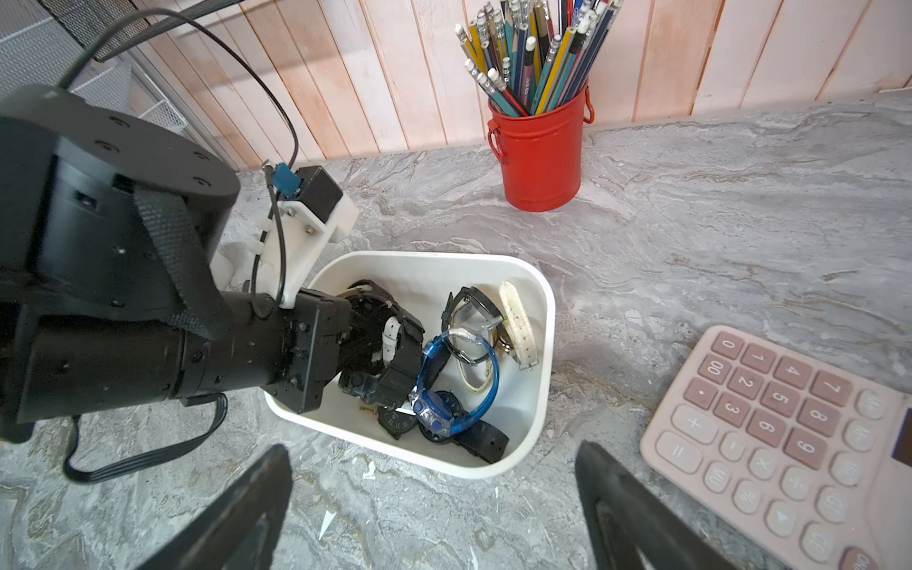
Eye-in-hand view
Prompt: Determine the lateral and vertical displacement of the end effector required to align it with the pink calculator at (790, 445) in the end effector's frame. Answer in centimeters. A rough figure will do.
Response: 21 centimeters right / 8 centimeters down

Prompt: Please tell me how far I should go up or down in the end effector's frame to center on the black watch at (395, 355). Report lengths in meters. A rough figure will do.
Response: 0.07 meters down

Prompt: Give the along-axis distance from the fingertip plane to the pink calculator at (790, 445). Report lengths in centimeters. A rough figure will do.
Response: 7 centimeters

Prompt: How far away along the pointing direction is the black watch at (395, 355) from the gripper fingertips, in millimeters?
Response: 132 millimeters

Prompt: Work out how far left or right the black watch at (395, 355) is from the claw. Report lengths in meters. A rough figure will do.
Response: 0.03 meters left

